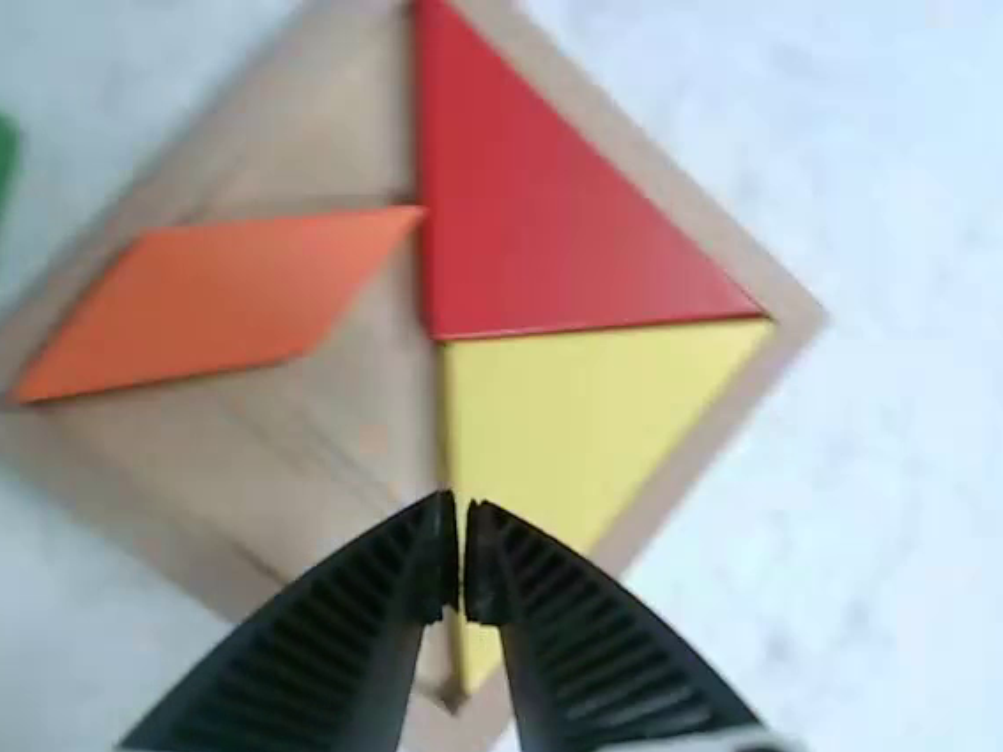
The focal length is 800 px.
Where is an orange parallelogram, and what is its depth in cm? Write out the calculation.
Location: (218, 301)
Endpoints: (202, 225), (225, 372)
Span in the image = √((225 - 202)² + (372 - 225)²) = 149 px
Physical span ≈ 2.7 cm
Depth = focal length · physical span / span in the image = 800 · 2.7 / 149 = 14.5 cm
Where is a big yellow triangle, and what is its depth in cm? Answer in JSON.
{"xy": [591, 407], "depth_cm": 15.8}
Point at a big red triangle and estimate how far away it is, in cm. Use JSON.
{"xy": [526, 213], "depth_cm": 15.5}
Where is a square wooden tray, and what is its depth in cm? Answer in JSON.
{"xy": [289, 441], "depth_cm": 15.2}
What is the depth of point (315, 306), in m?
0.15
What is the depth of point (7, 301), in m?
0.14
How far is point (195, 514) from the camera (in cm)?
14.9
